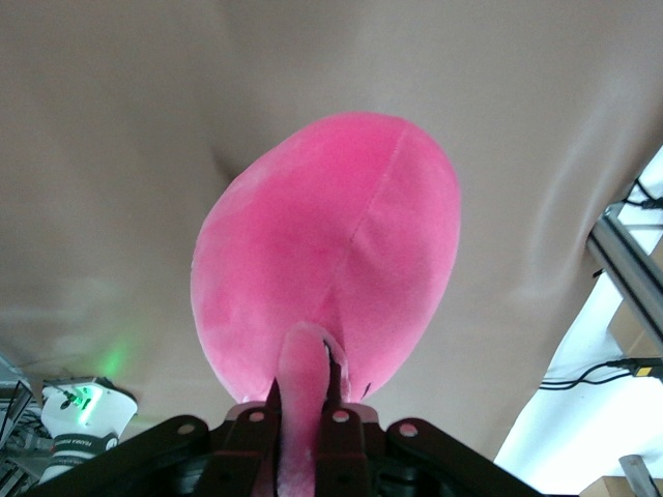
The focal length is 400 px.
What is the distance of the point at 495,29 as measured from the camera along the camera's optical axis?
403 millimetres

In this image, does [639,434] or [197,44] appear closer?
[197,44]

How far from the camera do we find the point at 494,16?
395 millimetres

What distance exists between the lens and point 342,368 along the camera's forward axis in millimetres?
140

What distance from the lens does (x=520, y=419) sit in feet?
3.36

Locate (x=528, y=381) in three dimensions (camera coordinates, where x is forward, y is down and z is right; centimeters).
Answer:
(87.9, 28.4, 42.8)

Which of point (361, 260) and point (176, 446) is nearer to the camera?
point (176, 446)

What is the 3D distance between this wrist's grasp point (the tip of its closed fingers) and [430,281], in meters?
0.07

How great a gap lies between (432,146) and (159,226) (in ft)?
1.66

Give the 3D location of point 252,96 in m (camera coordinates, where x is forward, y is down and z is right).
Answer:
(0.459, -0.179, -0.094)

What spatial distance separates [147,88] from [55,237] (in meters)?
0.32

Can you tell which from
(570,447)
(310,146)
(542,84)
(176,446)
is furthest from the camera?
(570,447)

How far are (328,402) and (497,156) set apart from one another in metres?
0.46

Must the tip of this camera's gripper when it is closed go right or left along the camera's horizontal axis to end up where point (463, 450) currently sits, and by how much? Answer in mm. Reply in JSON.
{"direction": "right", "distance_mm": 44}

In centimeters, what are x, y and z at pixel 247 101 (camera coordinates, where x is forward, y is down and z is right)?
(46.4, -17.5, -10.1)

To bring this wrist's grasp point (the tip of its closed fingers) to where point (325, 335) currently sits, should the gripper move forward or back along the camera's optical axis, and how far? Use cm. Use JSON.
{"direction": "back", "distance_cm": 2.2}

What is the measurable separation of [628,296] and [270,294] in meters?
0.53

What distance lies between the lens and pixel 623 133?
0.47 m

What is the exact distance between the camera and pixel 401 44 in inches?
16.37

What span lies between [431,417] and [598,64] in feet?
2.80

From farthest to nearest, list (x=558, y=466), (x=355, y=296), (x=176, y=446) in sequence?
(x=558, y=466), (x=355, y=296), (x=176, y=446)

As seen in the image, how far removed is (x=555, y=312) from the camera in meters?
0.71

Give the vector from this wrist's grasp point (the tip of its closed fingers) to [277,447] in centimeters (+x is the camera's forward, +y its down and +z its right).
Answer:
(-4.5, -0.4, -0.7)

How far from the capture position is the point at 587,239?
587mm

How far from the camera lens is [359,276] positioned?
0.16 metres

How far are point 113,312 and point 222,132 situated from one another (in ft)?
1.52
